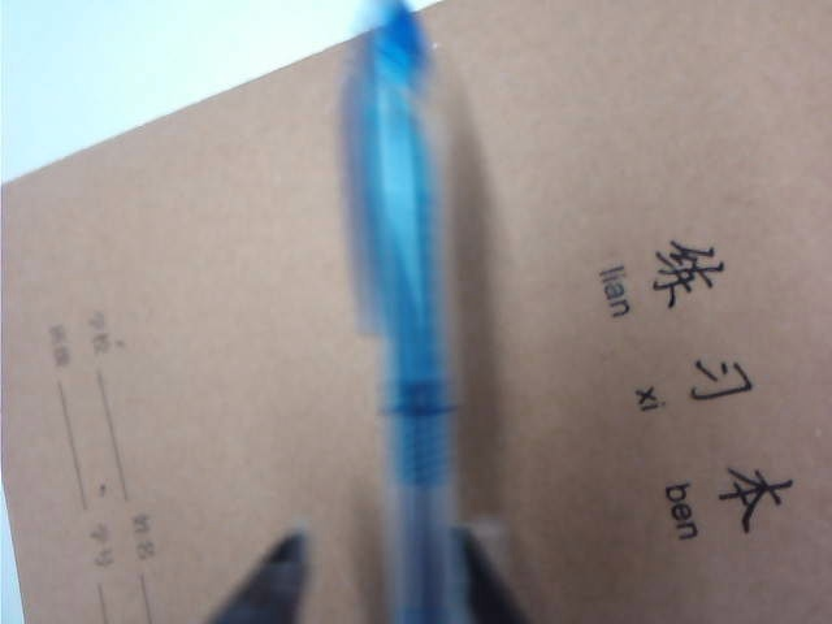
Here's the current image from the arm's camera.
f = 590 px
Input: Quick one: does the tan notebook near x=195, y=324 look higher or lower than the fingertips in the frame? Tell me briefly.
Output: In the frame, the tan notebook near x=195, y=324 appears higher than the fingertips.
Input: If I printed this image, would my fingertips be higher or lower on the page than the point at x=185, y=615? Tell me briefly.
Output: The fingertips are higher in the image.
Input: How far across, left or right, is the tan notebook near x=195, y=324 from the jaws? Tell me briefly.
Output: Around 5 cm to the left.
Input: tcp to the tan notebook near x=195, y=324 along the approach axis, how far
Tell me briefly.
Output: It's 6 cm.
